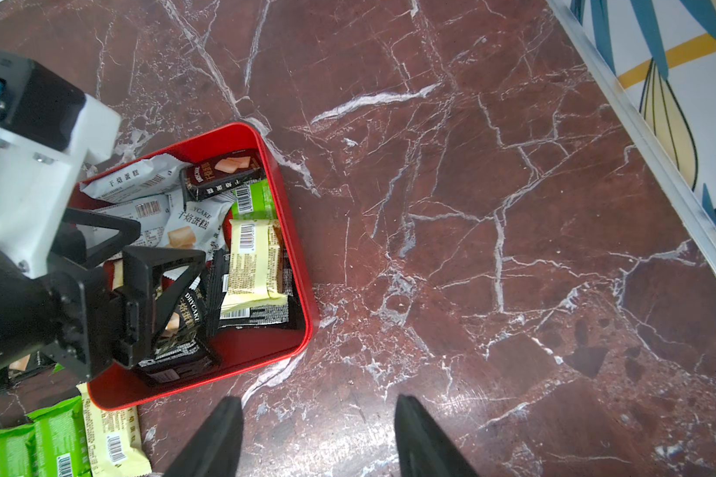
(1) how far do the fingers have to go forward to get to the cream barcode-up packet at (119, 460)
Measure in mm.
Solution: Approximately 94 mm.
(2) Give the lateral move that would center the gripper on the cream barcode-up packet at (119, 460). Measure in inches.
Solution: Approximately 7.2 in left.
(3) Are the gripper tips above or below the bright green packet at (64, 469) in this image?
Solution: The gripper tips appear above the bright green packet at (64, 469) in the image.
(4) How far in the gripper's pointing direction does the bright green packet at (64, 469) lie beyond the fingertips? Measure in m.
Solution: The bright green packet at (64, 469) is 0.092 m ahead.
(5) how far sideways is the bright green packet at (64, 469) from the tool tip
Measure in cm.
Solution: Estimate: 23.7 cm left.
